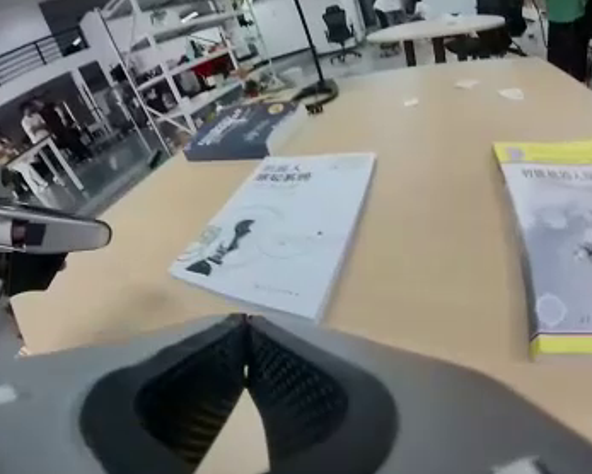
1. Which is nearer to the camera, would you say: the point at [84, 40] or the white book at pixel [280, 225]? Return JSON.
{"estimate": "white book at pixel [280, 225]"}
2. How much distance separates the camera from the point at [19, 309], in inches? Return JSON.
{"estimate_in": 11.3}
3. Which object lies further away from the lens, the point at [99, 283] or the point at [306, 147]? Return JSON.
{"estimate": "point at [306, 147]"}
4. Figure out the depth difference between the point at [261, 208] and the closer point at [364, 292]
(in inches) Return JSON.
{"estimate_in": 4.0}
